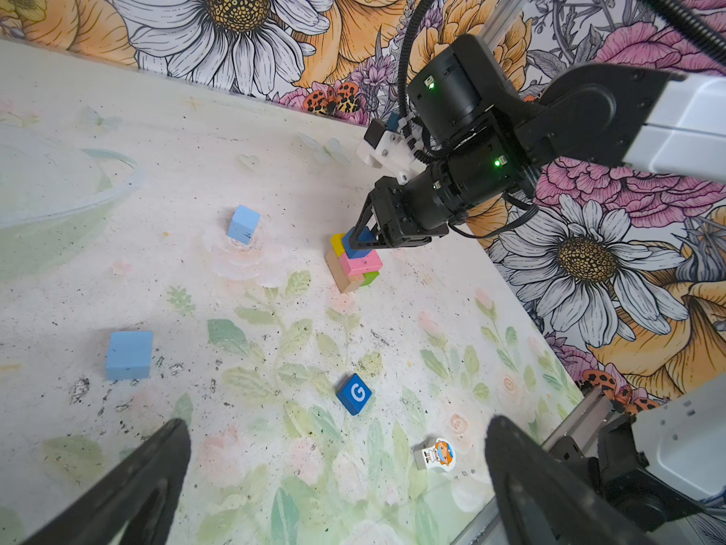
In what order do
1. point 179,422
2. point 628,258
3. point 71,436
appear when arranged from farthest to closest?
point 628,258 > point 71,436 > point 179,422

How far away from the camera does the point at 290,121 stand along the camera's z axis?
0.608 metres

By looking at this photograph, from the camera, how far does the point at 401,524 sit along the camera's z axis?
31.9 cm

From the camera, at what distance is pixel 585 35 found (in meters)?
0.630

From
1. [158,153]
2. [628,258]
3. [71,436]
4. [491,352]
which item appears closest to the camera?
[71,436]

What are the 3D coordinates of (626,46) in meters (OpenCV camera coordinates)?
(0.482, -0.388, 0.590)

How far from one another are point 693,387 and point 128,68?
3.582 ft

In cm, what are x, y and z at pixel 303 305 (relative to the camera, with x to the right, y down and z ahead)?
(-7.9, 4.0, 39.1)

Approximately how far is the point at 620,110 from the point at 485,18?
694 mm

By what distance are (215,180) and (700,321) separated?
0.818 m

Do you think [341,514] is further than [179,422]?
Yes

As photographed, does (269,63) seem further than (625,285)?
No

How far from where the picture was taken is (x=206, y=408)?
10.85 inches

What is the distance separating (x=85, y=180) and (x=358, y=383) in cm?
37.9

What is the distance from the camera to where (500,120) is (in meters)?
0.266

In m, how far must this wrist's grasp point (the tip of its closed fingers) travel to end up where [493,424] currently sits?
0.048

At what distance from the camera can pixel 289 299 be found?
0.386m

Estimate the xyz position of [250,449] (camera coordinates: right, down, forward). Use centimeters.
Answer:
(-10.4, 15.2, 27.9)

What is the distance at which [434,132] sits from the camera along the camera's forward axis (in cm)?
28.2

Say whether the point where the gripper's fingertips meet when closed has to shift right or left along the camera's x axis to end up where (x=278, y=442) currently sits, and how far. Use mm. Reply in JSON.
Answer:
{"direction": "left", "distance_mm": 75}

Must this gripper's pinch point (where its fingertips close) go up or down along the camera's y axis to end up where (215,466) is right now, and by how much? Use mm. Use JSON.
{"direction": "down", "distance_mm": 108}

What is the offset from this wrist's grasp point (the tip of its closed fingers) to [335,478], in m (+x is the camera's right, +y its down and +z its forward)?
(-0.021, 0.141, 0.212)

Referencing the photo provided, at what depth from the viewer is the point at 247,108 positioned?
557 millimetres

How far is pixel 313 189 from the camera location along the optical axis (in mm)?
528

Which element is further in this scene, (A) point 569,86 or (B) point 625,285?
(B) point 625,285

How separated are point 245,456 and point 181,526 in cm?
6.1

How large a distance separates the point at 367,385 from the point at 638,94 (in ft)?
1.120
